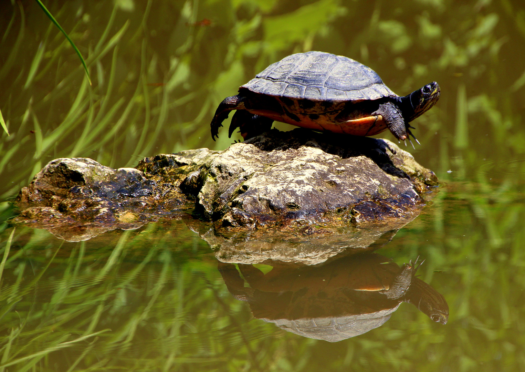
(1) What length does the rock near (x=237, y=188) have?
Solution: 51.0 centimetres
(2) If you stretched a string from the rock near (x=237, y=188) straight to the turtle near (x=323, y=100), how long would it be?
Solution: 15.0 centimetres
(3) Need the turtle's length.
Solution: 26.8 centimetres
